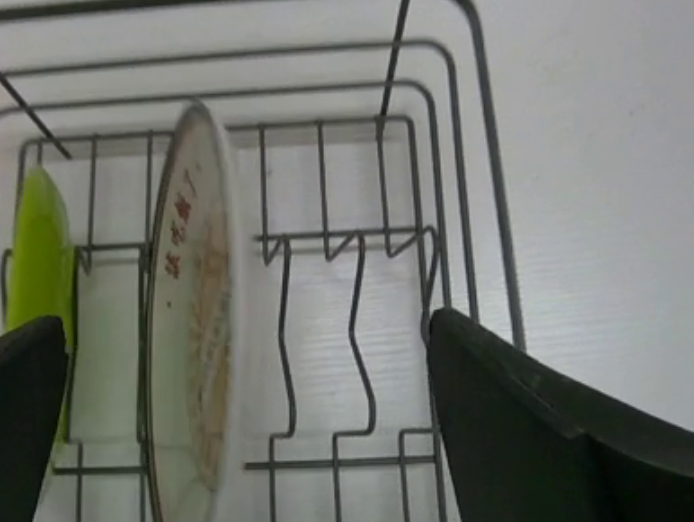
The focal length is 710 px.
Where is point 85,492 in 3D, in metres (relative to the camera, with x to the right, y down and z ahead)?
(-0.131, 0.115, 0.345)

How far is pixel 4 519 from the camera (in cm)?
10.8

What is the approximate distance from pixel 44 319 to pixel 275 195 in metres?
0.254

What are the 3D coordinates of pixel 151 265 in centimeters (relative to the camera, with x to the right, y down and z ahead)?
(-9.6, 0.2, 34.2)

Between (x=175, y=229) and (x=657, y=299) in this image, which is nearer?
(x=175, y=229)

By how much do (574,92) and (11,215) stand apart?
31.8cm

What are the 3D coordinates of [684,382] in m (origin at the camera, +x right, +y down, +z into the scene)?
(0.163, 0.059, 0.365)

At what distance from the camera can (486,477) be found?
0.359 feet

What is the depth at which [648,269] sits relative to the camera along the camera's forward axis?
377mm

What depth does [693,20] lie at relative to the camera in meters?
0.408

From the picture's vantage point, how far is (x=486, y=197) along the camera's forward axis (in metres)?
0.385

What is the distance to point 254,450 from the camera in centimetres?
35.0

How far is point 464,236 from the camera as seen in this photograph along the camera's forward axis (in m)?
0.376

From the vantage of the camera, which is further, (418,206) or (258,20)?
(258,20)

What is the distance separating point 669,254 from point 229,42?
10.37 inches

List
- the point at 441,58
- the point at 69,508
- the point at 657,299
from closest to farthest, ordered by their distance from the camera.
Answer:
the point at 69,508 → the point at 657,299 → the point at 441,58

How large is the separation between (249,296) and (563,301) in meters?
0.160

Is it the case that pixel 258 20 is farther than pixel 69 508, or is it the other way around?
pixel 258 20

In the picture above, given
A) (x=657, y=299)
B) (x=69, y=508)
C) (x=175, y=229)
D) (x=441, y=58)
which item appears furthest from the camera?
(x=441, y=58)

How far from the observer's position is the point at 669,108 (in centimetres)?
39.6

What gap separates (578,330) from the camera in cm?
36.9

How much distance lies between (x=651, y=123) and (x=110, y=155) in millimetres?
295

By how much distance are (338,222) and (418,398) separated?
0.098m
